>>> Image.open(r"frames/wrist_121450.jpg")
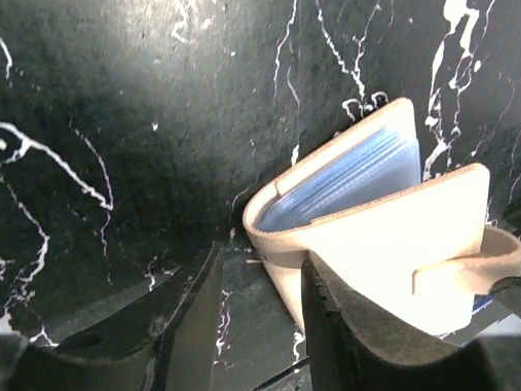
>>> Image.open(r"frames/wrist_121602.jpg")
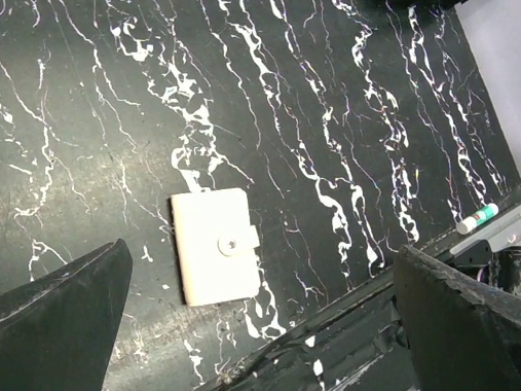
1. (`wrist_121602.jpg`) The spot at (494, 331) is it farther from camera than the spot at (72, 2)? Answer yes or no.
no
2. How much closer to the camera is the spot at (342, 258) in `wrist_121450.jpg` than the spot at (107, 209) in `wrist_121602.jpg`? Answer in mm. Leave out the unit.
247
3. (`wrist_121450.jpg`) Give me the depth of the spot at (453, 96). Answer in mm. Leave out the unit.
182
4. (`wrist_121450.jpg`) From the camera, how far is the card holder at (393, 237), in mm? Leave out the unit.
148
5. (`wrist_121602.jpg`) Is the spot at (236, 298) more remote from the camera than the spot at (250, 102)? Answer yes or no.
no
